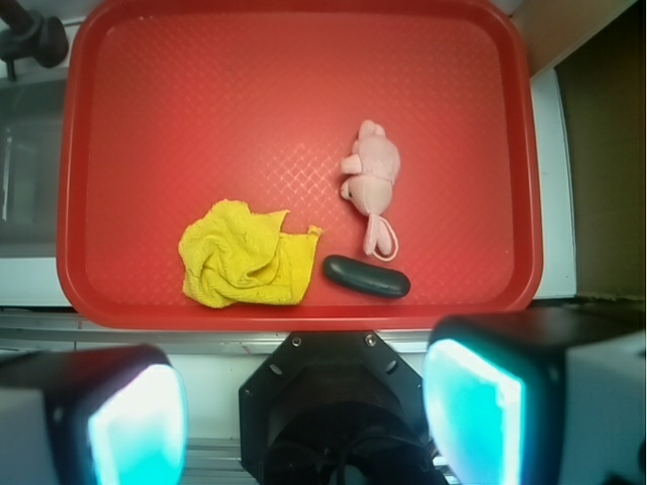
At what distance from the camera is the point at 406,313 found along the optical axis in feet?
0.900

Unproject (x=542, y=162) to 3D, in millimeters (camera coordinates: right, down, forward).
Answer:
(222, -81, 301)

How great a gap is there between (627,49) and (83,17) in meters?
0.483

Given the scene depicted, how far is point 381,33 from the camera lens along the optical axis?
30.1 cm

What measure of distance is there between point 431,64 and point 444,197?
0.416 feet

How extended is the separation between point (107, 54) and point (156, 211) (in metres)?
0.162

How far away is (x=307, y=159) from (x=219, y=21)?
0.516 ft

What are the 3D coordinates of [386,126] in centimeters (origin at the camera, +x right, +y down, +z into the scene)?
(7.1, -10.8, 29.6)

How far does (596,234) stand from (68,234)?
18.26 inches

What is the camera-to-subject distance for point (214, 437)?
0.924 ft

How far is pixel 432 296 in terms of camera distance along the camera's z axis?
0.287 m

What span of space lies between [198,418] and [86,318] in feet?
0.437

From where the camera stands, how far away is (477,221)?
293 mm

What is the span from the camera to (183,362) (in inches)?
11.18

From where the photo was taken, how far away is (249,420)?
0.859 ft

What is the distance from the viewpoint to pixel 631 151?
0.240 m

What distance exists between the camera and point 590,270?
28.7cm

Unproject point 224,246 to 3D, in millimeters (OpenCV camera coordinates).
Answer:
(-65, -1, 263)
